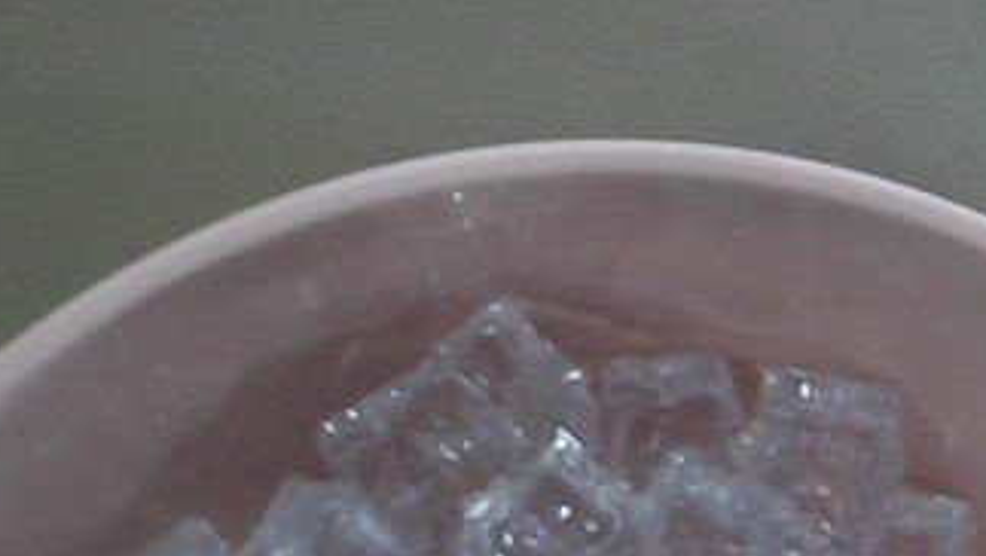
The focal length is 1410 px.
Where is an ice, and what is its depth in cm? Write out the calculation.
Position in the image: (667, 404)
Edges: (601, 423), (741, 415)
Size in the image = sqrt((741 - 601)^2 + (423 - 415)^2) = 140 px
Real size ≈ 2.0 cm
Distance = focal length * real size / size in the image = 1410 * 2.0 / 140 = 20.1 cm
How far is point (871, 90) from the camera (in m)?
0.249
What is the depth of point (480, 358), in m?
0.199
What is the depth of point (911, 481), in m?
0.198
